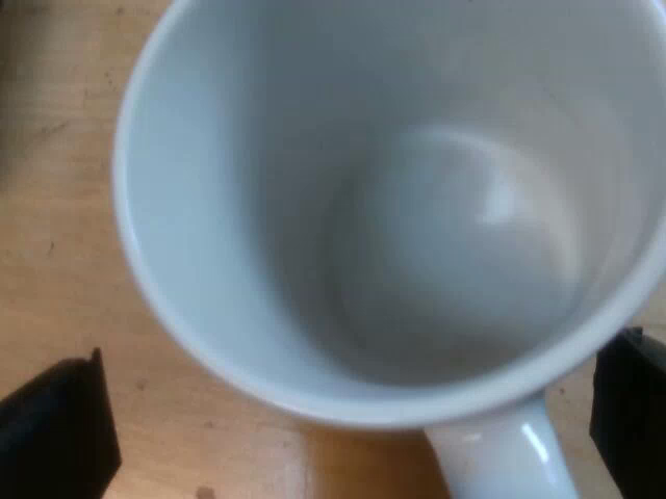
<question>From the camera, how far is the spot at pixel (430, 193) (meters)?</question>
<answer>0.179</answer>
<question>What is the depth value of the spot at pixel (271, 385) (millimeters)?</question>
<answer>93</answer>
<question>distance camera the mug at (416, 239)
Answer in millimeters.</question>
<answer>178</answer>
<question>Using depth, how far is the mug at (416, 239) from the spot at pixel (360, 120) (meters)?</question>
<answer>0.039</answer>
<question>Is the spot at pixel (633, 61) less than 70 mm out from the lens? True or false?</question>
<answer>False.</answer>
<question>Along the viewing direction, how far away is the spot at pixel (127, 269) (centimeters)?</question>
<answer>20.3</answer>
